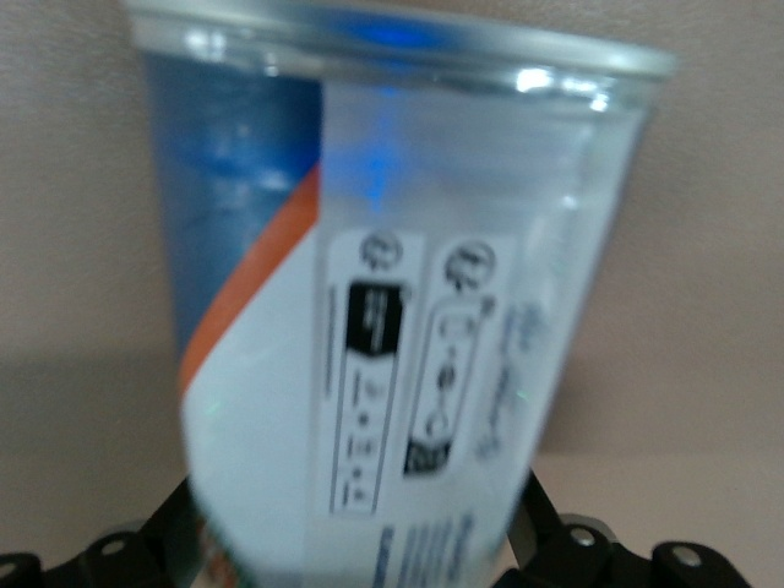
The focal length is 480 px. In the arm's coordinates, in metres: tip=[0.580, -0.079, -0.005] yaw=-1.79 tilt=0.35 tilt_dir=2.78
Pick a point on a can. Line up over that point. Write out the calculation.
Can: pixel (404, 308)
Where the gripper would land: (364, 464)
Error right in the picture ≈ 0.015 m
Error up in the picture ≈ 0.087 m
Picture right, in the arm's axes = (cos(yaw), sin(yaw)) = (cos(-1.79), sin(-1.79)) = (-0.217, -0.976)
Picture up, in the arm's axes = (-sin(yaw), cos(yaw)) = (0.976, -0.217)
Move = error right * picture right + error up * picture up = 0.015 * (-0.217, -0.976) + 0.087 * (0.976, -0.217) = (0.082, -0.034) m
New position = tip + move = (0.580, -0.079) + (0.082, -0.034) = (0.662, -0.113) m
Length of the move = sqrt(0.082^2 + (-0.034)^2) = 0.089 m
Lined up before the move (within 0.02 m)? 0.089 >= 0.02, so no
